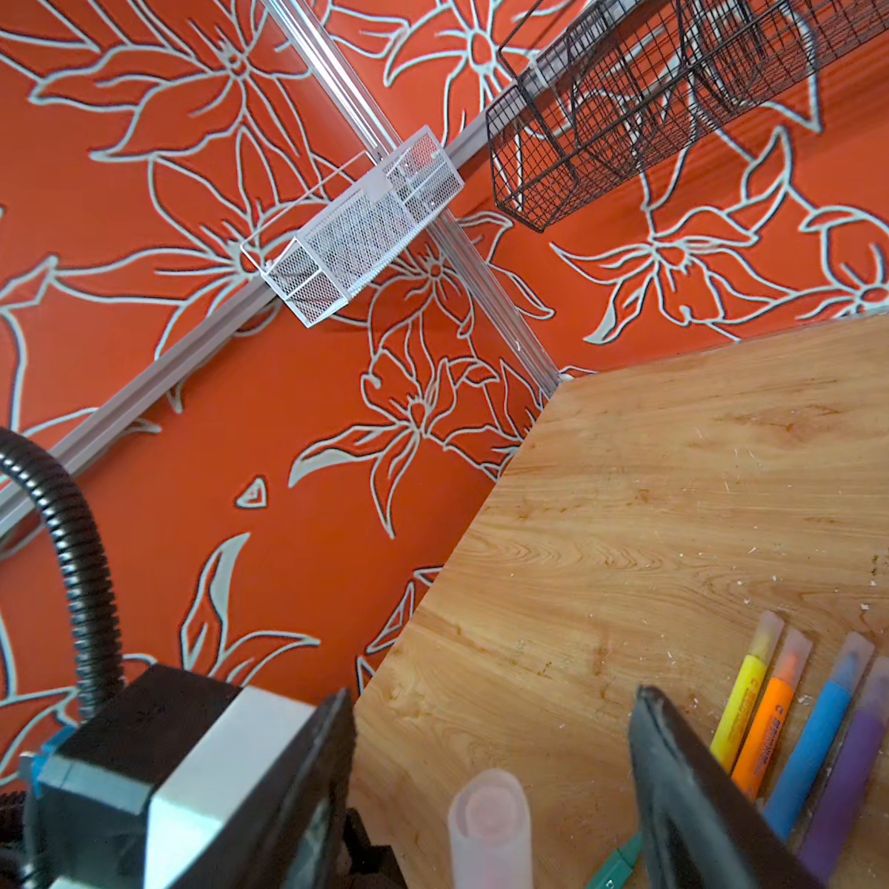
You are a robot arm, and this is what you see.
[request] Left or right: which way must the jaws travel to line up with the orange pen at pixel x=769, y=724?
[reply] Right
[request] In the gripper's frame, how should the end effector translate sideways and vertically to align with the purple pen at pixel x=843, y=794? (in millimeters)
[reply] 198 millimeters to the right, then 207 millimeters down
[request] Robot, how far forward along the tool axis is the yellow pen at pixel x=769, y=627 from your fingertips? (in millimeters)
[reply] 202 millimeters
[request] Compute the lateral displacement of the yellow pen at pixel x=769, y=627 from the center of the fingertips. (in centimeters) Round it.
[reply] 21 centimeters to the right
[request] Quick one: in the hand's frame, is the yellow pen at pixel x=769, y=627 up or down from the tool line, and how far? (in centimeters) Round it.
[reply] 20 centimeters down
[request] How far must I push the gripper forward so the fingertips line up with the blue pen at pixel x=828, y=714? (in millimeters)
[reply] 136 millimeters
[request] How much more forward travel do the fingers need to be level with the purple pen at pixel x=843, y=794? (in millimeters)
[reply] 98 millimeters
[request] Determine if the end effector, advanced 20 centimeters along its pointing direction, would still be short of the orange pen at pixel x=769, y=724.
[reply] No
